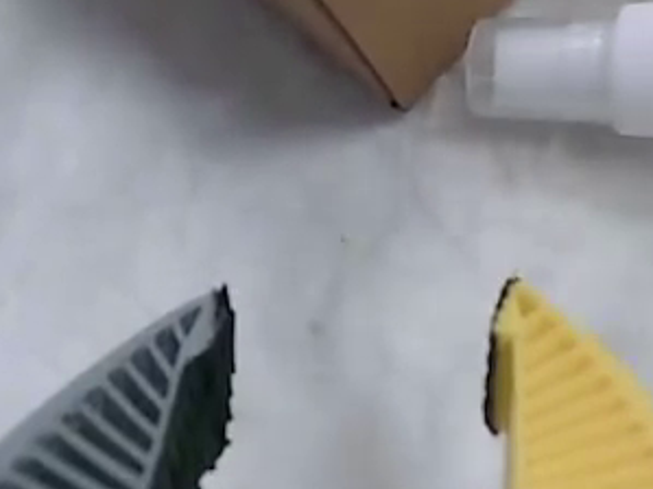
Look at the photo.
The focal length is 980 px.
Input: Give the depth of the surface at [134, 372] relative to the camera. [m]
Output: Estimated at 0.113 m.
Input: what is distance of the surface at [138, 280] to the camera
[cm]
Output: That's 20.4 cm.
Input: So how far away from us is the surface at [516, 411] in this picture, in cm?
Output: Approximately 11.1 cm.
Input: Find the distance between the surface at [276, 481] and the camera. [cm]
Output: Depth: 17.8 cm.
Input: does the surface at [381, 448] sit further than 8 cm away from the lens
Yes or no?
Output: yes
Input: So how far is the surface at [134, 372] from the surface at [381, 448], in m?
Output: Just about 0.071 m.
